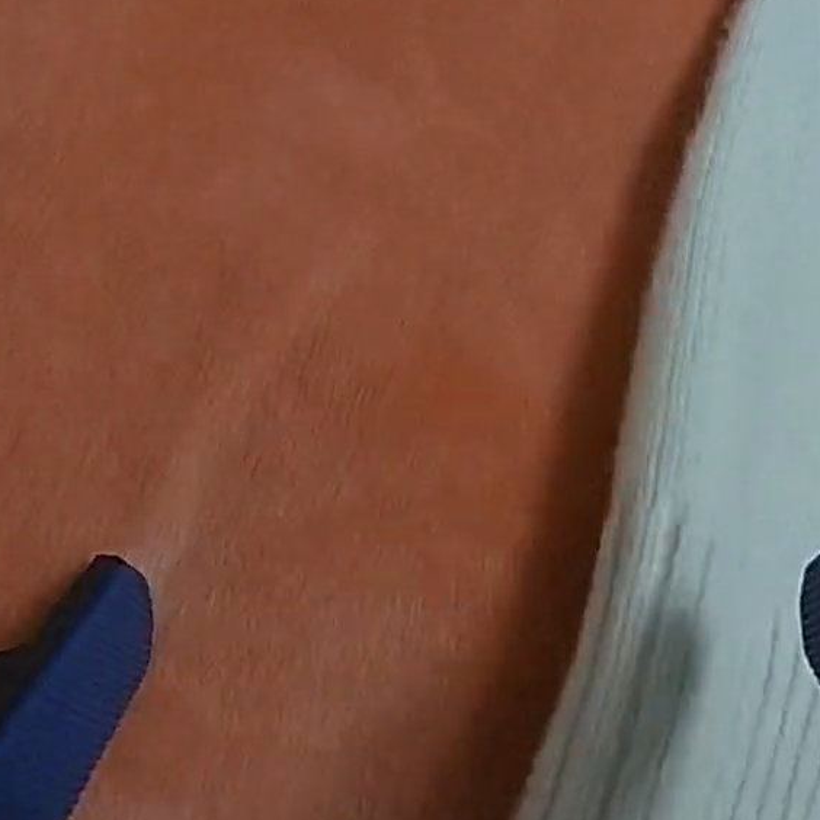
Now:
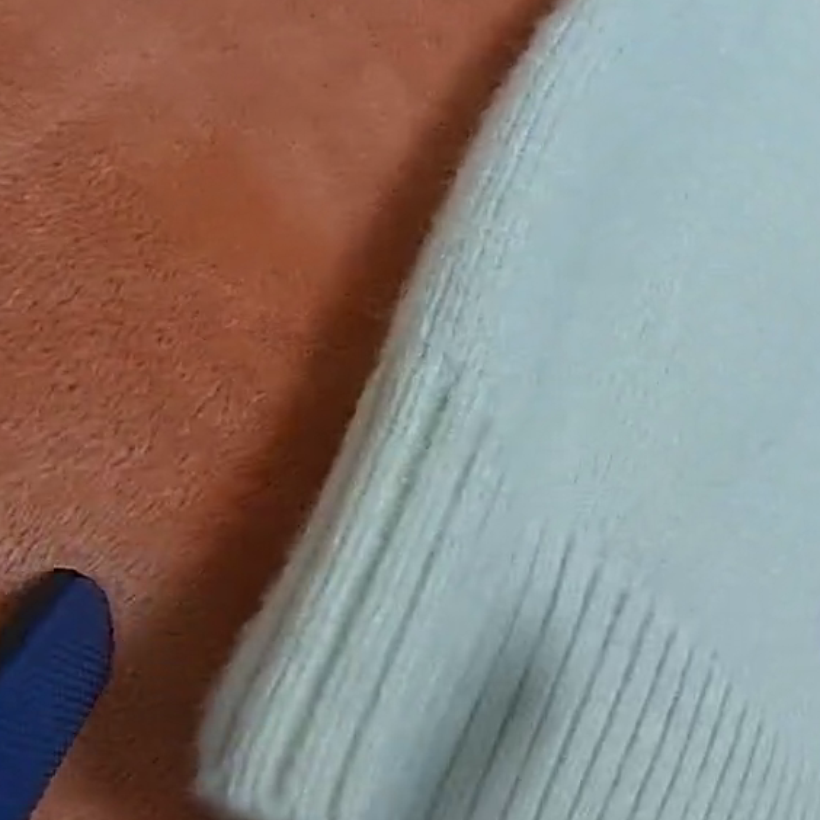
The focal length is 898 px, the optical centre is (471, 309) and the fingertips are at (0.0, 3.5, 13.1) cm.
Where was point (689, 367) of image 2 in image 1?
out of view
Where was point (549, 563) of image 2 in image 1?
[763, 640]
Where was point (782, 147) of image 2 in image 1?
out of view
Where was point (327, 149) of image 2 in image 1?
[527, 305]
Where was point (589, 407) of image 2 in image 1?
[777, 494]
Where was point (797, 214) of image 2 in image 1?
out of view
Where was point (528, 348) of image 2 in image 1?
[725, 455]
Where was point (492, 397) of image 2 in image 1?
[712, 521]
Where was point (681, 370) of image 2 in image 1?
out of view
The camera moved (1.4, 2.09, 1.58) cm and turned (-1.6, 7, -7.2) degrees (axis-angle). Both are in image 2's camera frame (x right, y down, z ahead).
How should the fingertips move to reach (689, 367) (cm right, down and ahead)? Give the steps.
In image 1: out of view, so can't triangulate
Depth ≈ 18.1 cm
Right of the camera = (x − centre x) × depth / focal length = (689 − 471) × 18.1 / 898 = 4.4 cm
Down from the camera = (y − centre y) × depth / focal length = (367 − 309) × 18.1 / 898 = 1.2 cm
Offset = (right, down, depth) − fingertips = (4.4, 1.2, 18.1) − (0.0, 3.5, 13.1) = (4.4, -2.3, 5.0) cm
Between the fingers? no
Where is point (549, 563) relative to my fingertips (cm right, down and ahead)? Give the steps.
In image 1: (763, 640)
Lens distortion: too large to triangulate
Depth ≈ 14.1 cm
Right of the camera = (x − centre x) × depth / focal length = (549 − 471) × 14.1 / 898 = 1.2 cm
Down from the camera = (y − centre y) × depth / focal length = (563 − 309) × 14.1 / 898 = 4.0 cm
Offset = (right, down, depth) − fingertips = (1.2, 4.0, 14.1) − (0.0, 3.5, 13.1) = (1.2, 0.5, 1.0) cm
Between the fingers? maybe
